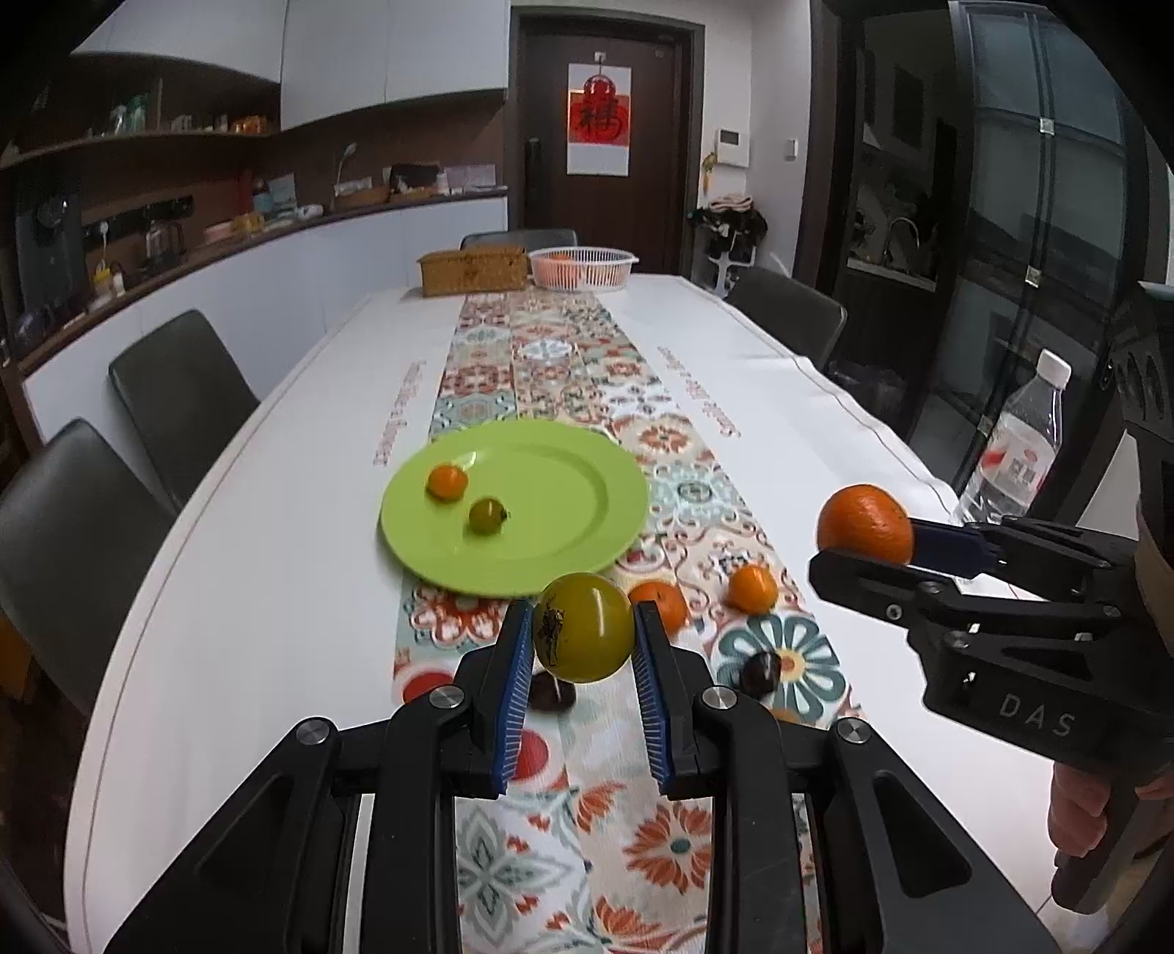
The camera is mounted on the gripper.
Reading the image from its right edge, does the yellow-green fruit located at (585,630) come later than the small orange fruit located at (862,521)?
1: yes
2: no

1

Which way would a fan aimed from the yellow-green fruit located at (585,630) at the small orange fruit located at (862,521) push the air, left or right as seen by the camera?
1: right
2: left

1

